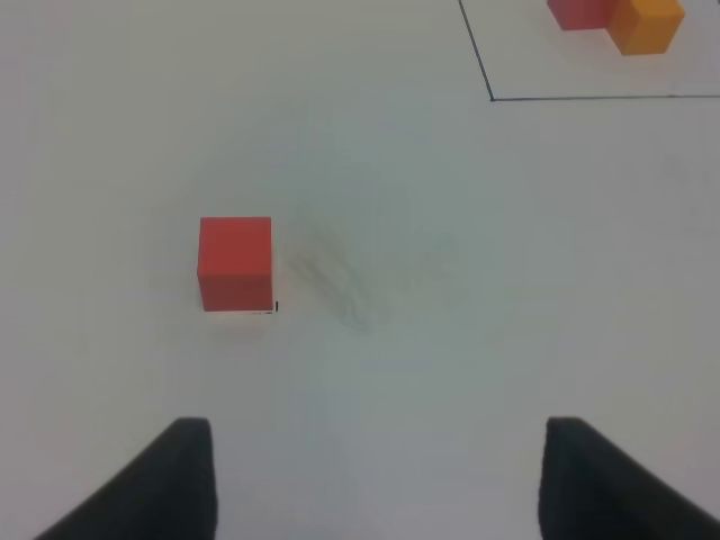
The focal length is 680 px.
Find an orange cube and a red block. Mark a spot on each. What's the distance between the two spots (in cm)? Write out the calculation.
Orange cube: pixel (644, 27), depth ~ 55.4 cm
Red block: pixel (236, 244), depth ~ 38.3 cm
Difference in the image plane ~ 34.7 cm
Depth difference = 55.4 - 38.3 = 17.1 cm
Straight-line distance = sqrt(difference in the image plane**2 + depth difference**2) = sqrt(34.7**2 + 17.1**2) = 38.7 cm
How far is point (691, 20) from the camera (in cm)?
60.8
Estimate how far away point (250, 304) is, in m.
0.399
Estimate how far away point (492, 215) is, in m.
0.462
